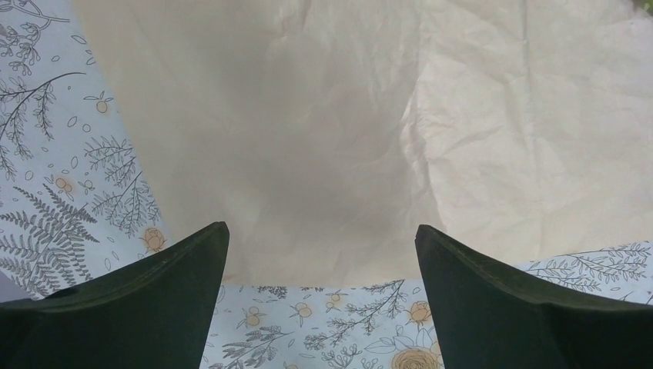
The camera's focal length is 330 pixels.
> is the camera less than 50 centimetres away from the spot at (x=459, y=229)
(Y/N)
Y
> Let me know how far beyond the spot at (x=156, y=338) the spot at (x=540, y=32) sits along the viewing direction.
Something like 9.7 centimetres.
> Estimate the camera's range to the spot at (x=225, y=144).
Roughly 23.1 centimetres from the viewpoint.
> Could you check if the spot at (x=423, y=159) is closer to the camera than 10 centimetres? (Y/N)
N
> Does the spot at (x=477, y=340) or the spot at (x=426, y=310) sit farther from the camera?
Probably the spot at (x=426, y=310).
> How far is it from the spot at (x=540, y=32) over to the spot at (x=225, y=144)?
~20.5 centimetres
